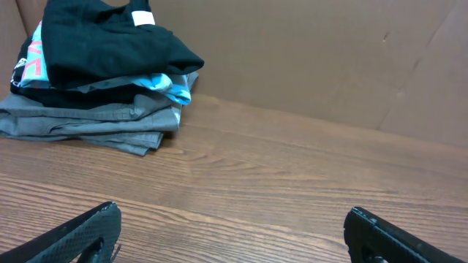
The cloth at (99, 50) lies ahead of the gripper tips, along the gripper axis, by 10.2 inches.
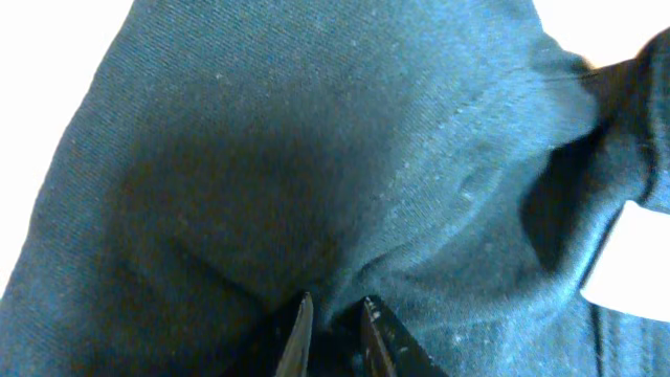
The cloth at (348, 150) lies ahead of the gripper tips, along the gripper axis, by 0.9 inches.
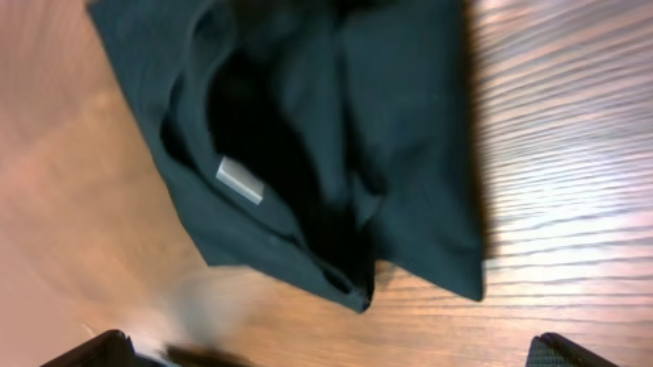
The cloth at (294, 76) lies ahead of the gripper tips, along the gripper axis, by 5.0 inches.
